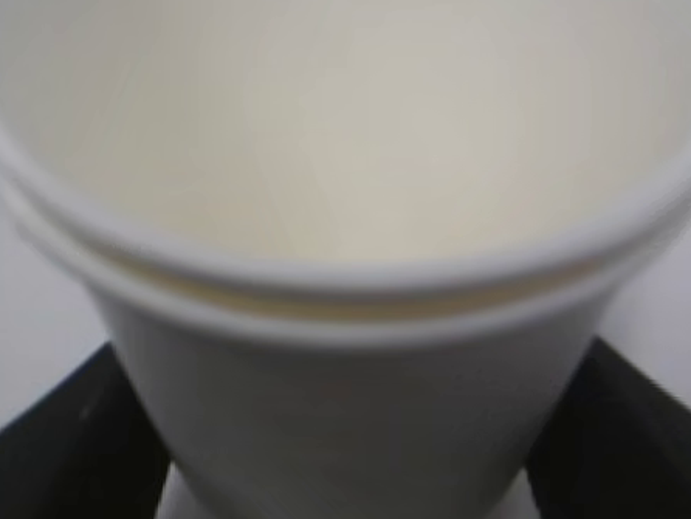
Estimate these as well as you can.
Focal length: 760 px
Which is at a greater distance from the camera, the spot at pixel 378,166 or the spot at pixel 445,512? Format: JSON
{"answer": "spot at pixel 378,166"}
What's the depth of the spot at pixel 76,484 in this frame? Answer in meters. Format: JSON
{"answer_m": 0.081}
Give me the depth of the spot at pixel 293,491. Answer in meters. Format: JSON
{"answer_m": 0.093}
How distant is the spot at pixel 293,491 from the spot at pixel 76,484? Answer in meters. Format: JSON
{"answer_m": 0.025}
What's the range from the camera to the spot at pixel 8,450? Answer in meters. Format: JSON
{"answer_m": 0.082}
Could you estimate how far the spot at pixel 592,78 is from the camera? Answer in meters. Format: JSON
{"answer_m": 0.096}
